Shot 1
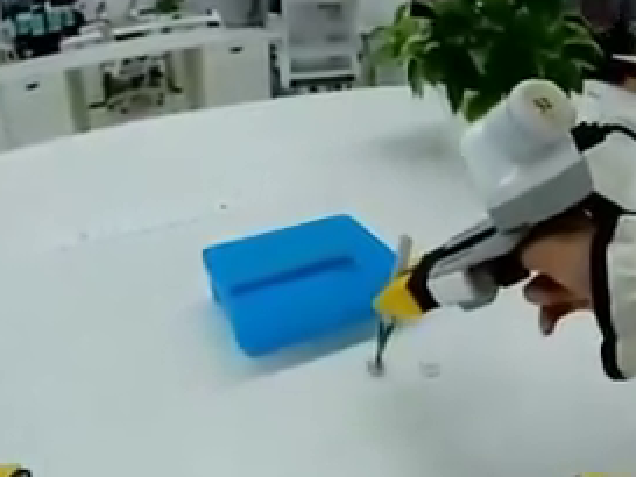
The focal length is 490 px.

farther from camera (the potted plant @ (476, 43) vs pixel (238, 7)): pixel (238, 7)
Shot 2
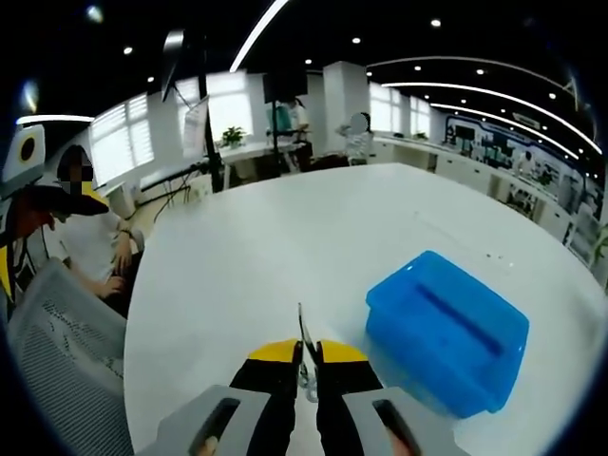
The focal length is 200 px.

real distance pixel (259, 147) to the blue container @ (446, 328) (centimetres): 234
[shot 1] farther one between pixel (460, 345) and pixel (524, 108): pixel (460, 345)
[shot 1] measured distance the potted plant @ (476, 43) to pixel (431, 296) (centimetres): 49
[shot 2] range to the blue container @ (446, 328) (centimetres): 17
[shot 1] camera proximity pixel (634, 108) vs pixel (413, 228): pixel (413, 228)
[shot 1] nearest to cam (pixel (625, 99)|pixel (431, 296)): pixel (431, 296)
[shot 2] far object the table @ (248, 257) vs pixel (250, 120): pixel (250, 120)
